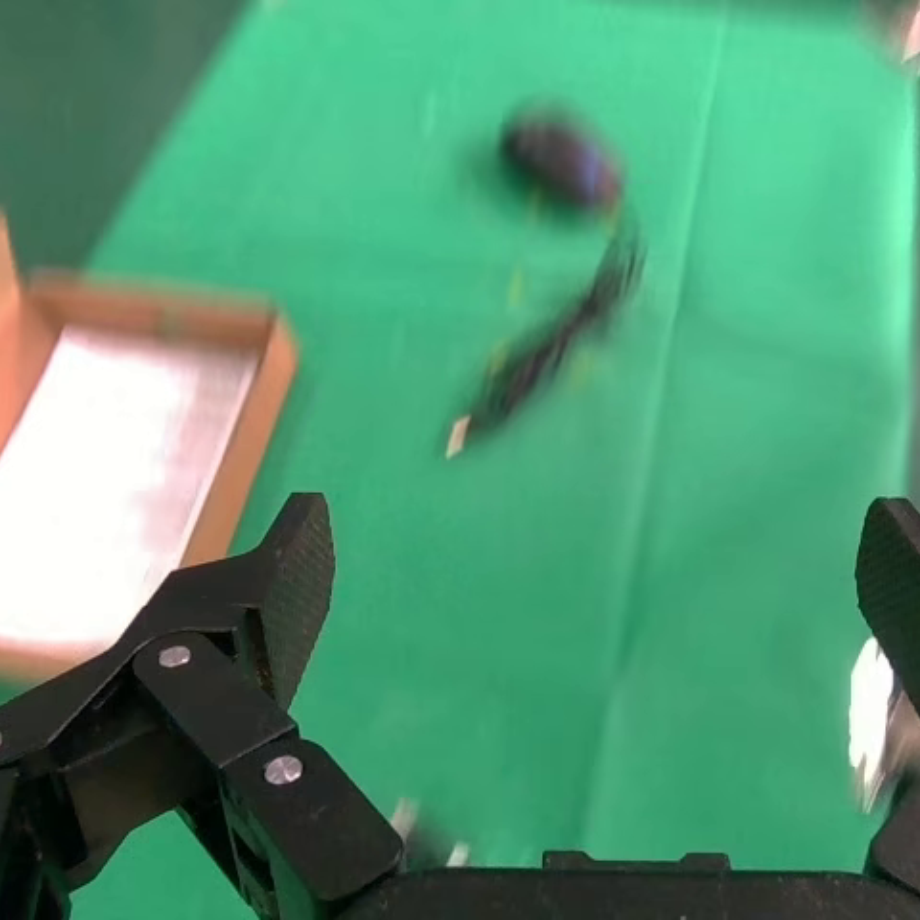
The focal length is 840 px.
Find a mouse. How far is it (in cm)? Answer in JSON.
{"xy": [556, 154], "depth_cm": 56.4}
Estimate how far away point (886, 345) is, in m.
0.54
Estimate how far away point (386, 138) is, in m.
0.63
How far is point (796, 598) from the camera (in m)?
0.47
